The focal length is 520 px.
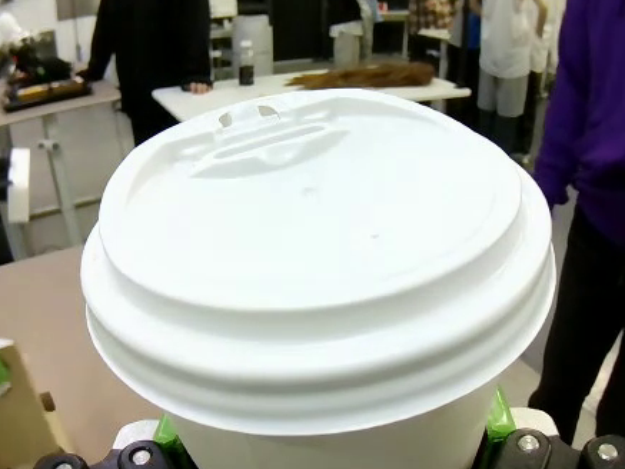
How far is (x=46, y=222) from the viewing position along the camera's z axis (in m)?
2.93

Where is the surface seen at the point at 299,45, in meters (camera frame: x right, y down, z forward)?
(-0.170, -2.572, 6.763)

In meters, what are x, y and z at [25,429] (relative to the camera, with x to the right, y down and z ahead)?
(-0.246, 0.167, 0.377)

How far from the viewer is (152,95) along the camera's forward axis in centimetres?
199.3

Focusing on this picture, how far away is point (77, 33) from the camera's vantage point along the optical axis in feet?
18.04

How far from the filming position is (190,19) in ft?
6.14

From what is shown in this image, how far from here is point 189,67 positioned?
1955 mm

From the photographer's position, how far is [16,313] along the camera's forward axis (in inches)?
28.91

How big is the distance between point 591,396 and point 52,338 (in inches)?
69.68

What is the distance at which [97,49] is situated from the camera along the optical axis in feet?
6.91

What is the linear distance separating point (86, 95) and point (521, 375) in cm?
204.4

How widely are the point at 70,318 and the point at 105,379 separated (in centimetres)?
15.8

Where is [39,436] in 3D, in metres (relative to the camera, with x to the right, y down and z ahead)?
(-0.237, 0.176, 0.386)

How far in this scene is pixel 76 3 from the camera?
5.36 metres

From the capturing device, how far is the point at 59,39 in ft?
17.77

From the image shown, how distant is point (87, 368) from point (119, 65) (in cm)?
174.8

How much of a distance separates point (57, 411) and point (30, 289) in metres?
0.30
